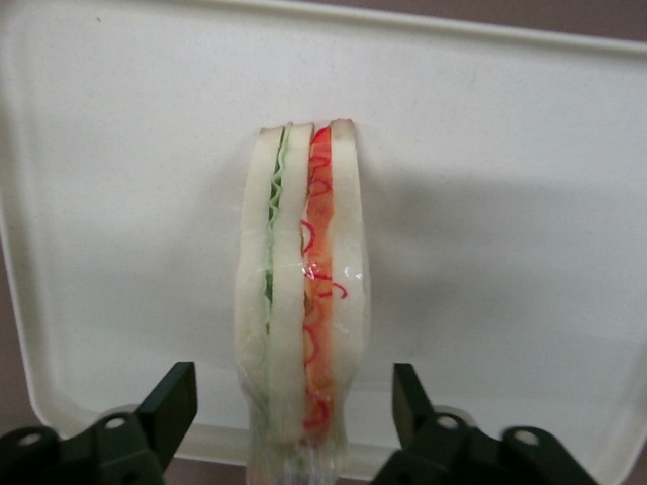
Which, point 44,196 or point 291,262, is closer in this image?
point 291,262

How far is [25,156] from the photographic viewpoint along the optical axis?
20.5cm

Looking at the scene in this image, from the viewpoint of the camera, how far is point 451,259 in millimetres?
214

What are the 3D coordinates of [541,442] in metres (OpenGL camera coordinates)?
(0.054, -0.049, -0.097)

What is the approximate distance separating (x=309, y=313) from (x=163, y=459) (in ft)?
0.21

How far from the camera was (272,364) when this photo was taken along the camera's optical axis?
13.8cm

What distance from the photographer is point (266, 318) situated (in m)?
0.14

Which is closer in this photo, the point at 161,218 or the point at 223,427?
the point at 161,218

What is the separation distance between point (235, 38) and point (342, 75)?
0.05 meters

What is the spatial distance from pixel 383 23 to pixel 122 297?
0.20m

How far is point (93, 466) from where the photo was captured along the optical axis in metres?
0.09

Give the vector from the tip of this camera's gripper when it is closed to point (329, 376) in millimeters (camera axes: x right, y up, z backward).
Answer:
(13, 7, 26)

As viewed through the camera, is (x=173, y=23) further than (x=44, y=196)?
No

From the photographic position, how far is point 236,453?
26.3cm

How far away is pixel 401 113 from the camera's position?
0.19 metres

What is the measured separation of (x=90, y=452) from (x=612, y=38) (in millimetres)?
251

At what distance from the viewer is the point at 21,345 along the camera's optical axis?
236 mm

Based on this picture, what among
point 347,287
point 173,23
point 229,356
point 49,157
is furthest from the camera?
point 229,356

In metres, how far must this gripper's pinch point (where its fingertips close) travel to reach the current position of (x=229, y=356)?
0.09

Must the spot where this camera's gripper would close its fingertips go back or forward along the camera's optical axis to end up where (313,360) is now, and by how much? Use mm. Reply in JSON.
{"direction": "back", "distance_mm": 25}

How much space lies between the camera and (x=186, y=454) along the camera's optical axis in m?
0.26

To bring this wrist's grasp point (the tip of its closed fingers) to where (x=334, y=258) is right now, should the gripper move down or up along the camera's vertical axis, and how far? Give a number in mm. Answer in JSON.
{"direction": "up", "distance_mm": 49}

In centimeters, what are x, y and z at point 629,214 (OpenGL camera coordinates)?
(15.7, 1.7, -20.2)

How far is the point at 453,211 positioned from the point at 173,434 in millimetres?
162

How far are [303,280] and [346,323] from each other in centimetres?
2.2

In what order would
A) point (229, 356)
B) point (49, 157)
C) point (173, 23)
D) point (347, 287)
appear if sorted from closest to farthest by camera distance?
point (347, 287)
point (173, 23)
point (49, 157)
point (229, 356)

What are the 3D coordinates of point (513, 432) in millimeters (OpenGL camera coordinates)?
(49, -49, -103)
